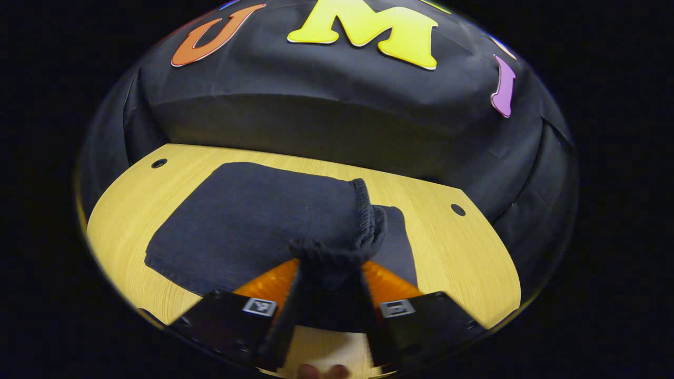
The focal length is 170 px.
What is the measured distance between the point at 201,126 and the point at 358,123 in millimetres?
411

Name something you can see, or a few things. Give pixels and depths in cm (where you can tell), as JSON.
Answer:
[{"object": "black cloth wall", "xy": [326, 115], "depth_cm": 32.7}, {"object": "wooden table", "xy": [463, 252], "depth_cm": 25.2}, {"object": "jeans", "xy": [253, 220]}]

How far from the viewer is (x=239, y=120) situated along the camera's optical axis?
316 mm

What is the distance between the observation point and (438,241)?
0.270 metres

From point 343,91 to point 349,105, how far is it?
0.037 m

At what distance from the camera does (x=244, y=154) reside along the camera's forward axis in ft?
1.256

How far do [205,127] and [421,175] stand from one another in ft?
2.104

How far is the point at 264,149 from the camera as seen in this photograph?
38.7 centimetres

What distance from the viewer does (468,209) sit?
39.9 cm

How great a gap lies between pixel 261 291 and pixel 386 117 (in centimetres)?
40.1

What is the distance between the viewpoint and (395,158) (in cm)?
42.5

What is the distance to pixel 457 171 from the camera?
45.5 cm

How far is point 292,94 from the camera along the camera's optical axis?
286 mm

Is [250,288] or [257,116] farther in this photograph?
[257,116]

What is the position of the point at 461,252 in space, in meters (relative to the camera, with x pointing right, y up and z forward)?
(0.254, -0.136, 0.251)

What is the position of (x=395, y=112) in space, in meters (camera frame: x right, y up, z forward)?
(0.135, 0.207, 0.325)

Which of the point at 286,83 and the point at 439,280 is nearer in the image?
the point at 439,280

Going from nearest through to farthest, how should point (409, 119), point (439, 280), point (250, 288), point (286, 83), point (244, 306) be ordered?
point (244, 306) < point (250, 288) < point (439, 280) < point (286, 83) < point (409, 119)
